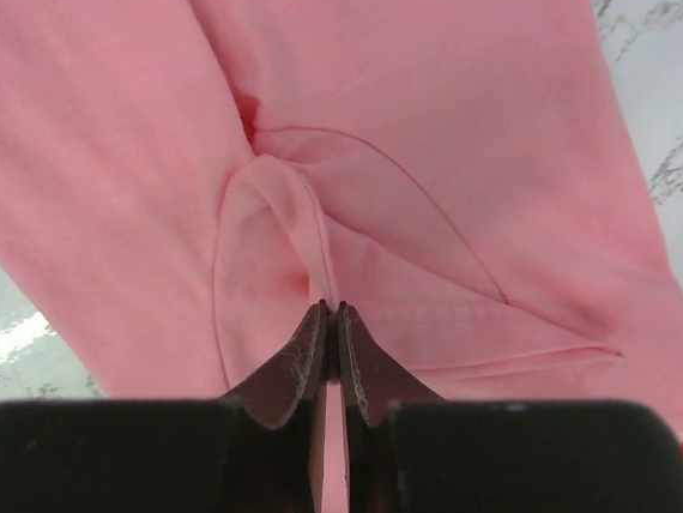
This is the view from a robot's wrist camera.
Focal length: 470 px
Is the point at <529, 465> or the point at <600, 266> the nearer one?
point at <529, 465>
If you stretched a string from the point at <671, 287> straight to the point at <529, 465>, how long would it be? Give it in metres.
0.223
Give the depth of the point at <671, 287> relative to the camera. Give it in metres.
0.209
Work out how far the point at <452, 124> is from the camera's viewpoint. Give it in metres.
0.169
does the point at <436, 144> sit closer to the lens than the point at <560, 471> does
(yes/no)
No
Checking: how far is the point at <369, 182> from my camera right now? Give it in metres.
0.166
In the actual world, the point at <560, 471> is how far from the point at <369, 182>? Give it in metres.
0.141
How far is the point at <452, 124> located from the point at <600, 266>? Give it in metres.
0.091
